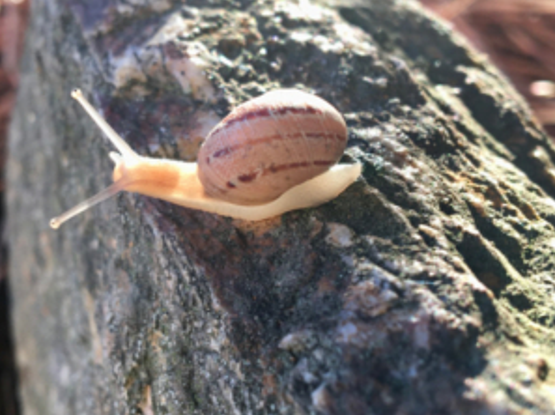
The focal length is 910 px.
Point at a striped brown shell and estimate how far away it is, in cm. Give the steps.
Location: (270, 146)
Edges: (200, 178), (341, 116)
Size in pixels = √((341 - 200)² + (178 - 116)²) = 154 px
True size ≈ 1.8 cm
Distance = focal length × true size / size in pixels = 910 × 1.8 / 154 = 10.6 cm
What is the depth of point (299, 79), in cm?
12.6
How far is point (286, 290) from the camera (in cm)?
10.5
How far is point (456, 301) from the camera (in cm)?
9.8
